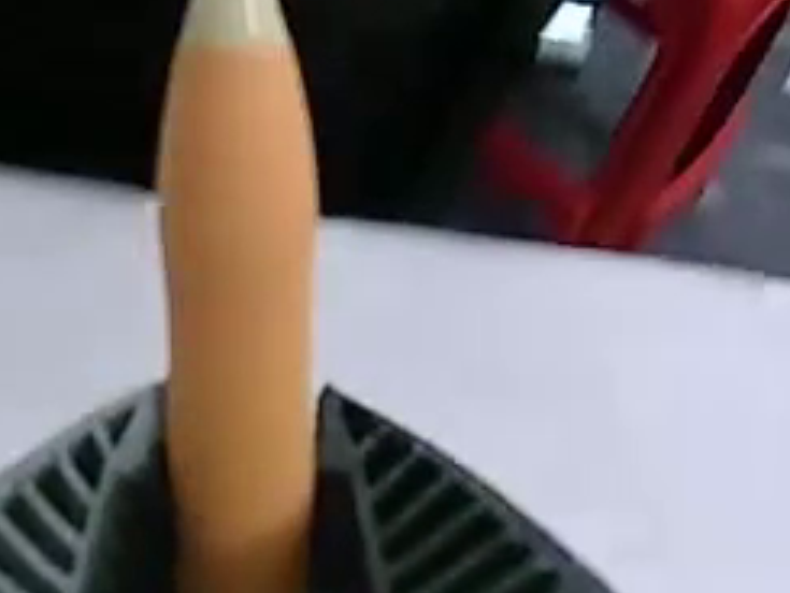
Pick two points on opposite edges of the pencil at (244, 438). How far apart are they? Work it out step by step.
Physical span ≈ 1.2 cm
Edges: (166, 438), (314, 438)
Span in the image = 314 - 166 = 148 px
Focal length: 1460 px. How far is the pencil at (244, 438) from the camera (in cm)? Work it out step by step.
Distance = focal length * physical span / span in the image = 1460 * 1.2 / 148 = 11.8 cm
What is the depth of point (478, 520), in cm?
11.4
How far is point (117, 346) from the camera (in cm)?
46.4
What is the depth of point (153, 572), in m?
0.120
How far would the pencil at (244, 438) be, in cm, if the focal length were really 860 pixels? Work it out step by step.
Distance = focal length * physical span / span in the image = 860 * 1.2 / 148 = 7.0 cm
